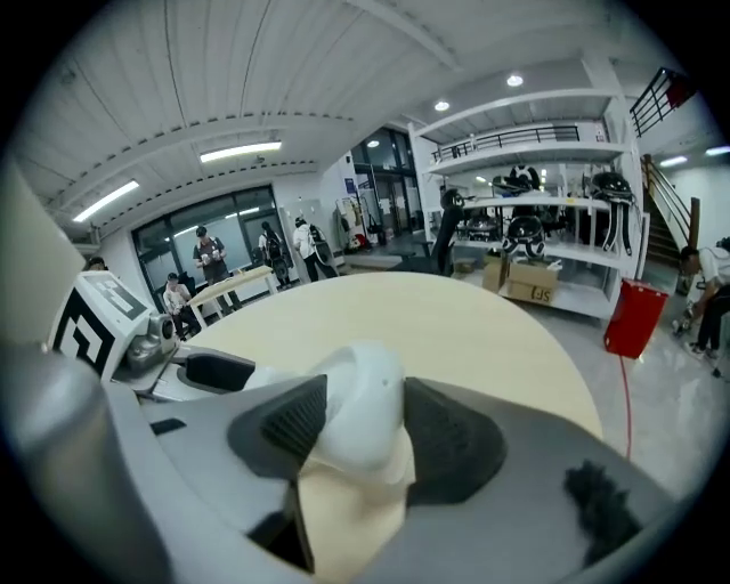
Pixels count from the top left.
the spot at pixel x=481, y=200 range from camera	1.26 metres
viewer distance to the spot at pixel x=265, y=251	3.23 metres
the spot at pixel x=473, y=368 observed depth	0.22 metres
viewer distance to the spot at pixel x=210, y=254	2.13 metres
the spot at pixel x=508, y=318 to the spot at pixel x=210, y=254 straight line	3.39 metres
farther item, the spot at pixel x=337, y=318 vs the spot at pixel x=351, y=191	The spot at pixel x=351, y=191
